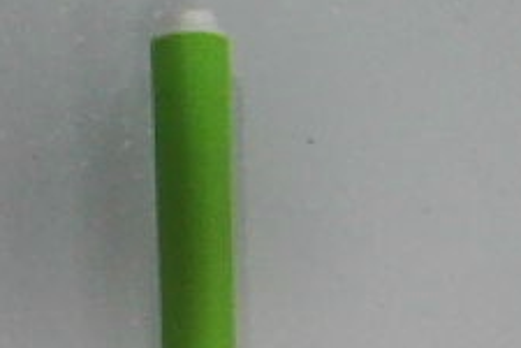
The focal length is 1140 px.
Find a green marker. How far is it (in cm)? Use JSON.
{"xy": [193, 103], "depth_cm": 22.4}
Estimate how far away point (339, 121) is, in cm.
24.3
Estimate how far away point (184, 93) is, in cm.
22.4
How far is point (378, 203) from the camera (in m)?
0.24
